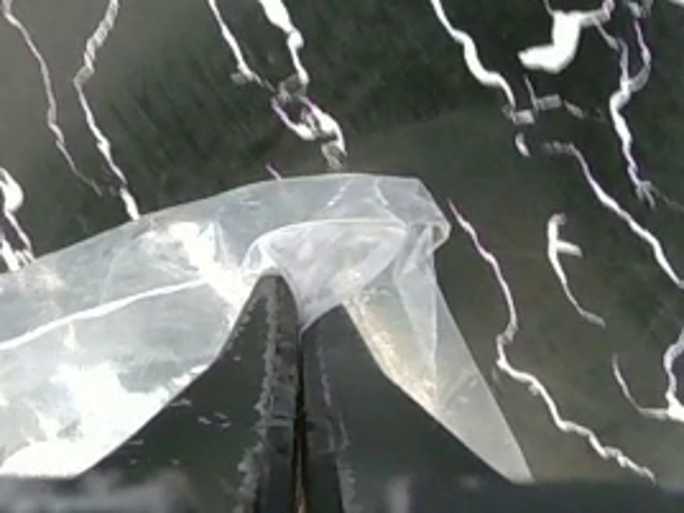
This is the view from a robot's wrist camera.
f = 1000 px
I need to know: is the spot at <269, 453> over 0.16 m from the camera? No.
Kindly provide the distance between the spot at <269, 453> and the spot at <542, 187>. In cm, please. Looks like 16.7 cm.
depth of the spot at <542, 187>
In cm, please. It's 24.3 cm away.
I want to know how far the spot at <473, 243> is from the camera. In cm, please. Close to 25.1 cm.
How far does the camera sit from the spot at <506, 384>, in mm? Close to 256 mm.
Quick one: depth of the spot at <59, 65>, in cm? The depth is 27.7 cm.
